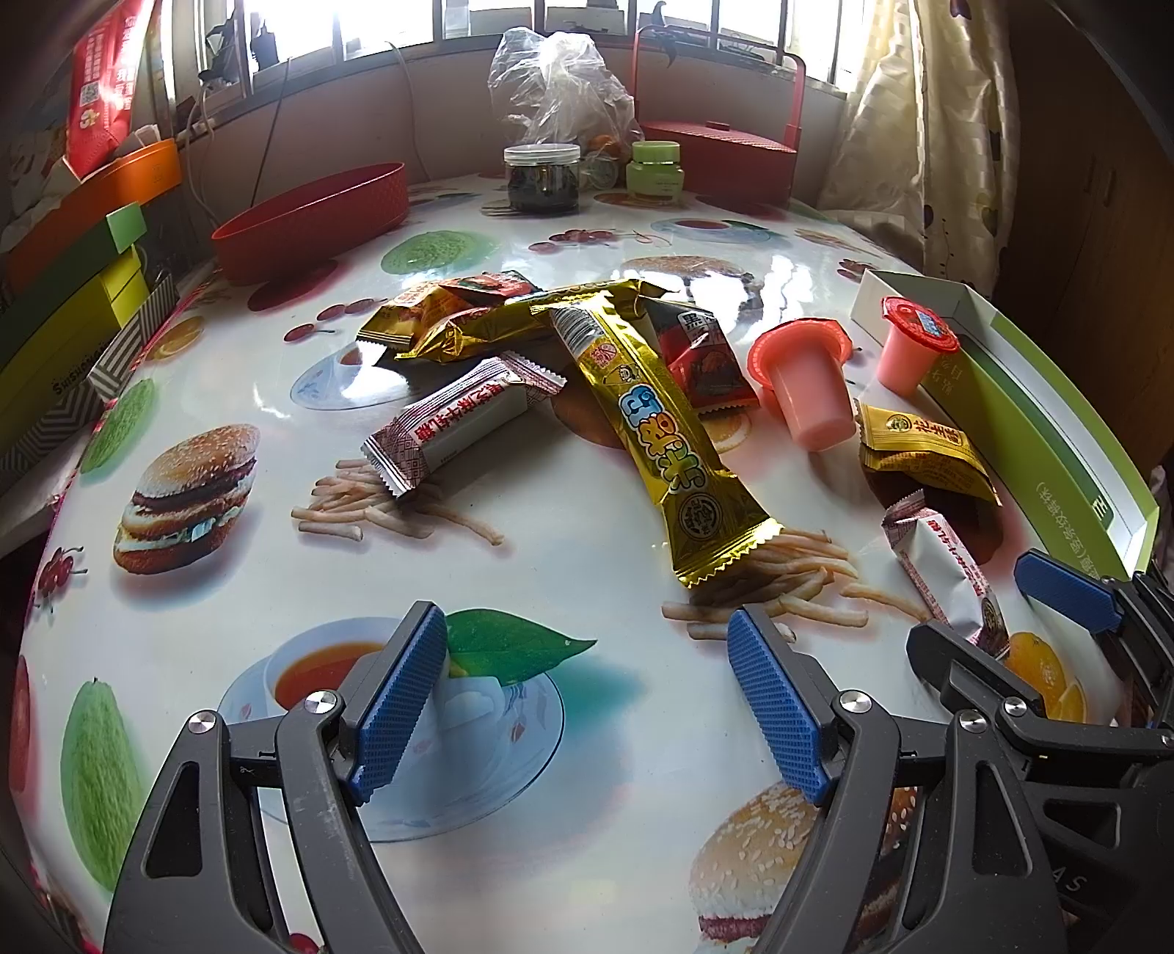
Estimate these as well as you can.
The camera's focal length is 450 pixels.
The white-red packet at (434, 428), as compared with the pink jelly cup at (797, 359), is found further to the left in the image.
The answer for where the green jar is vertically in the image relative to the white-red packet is up.
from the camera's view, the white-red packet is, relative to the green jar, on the left.
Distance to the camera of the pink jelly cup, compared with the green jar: closer.
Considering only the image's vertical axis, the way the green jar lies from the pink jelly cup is up.
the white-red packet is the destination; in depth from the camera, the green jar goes closer
